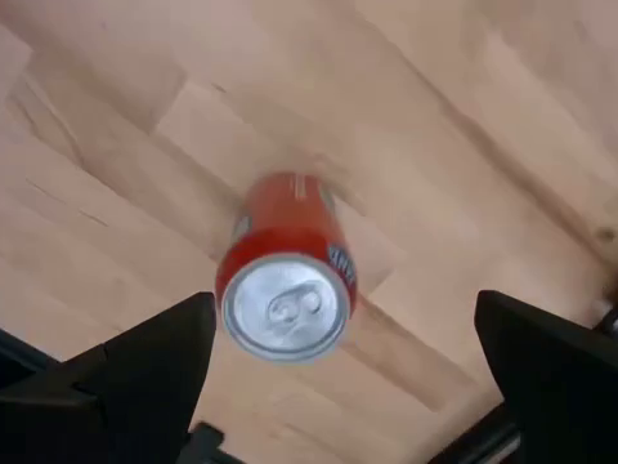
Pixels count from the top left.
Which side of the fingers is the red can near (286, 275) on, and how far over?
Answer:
That's 0.8 inches left.
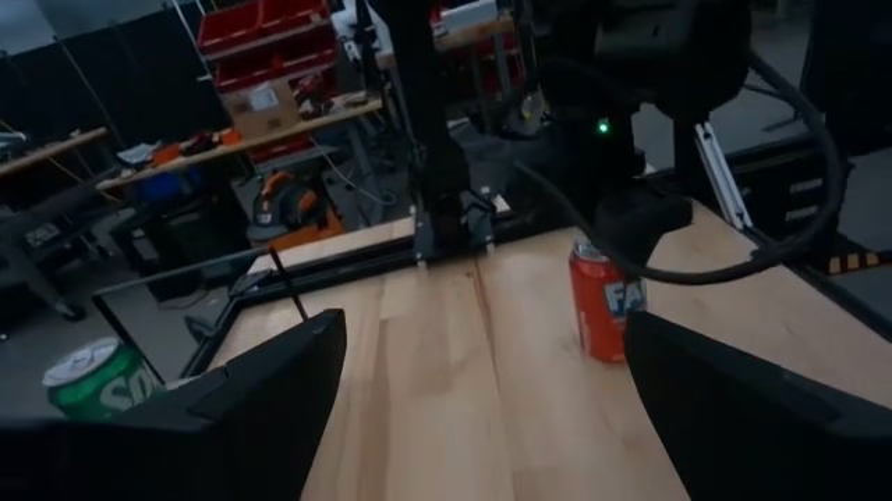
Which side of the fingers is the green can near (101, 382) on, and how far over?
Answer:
That's 11.4 inches left.
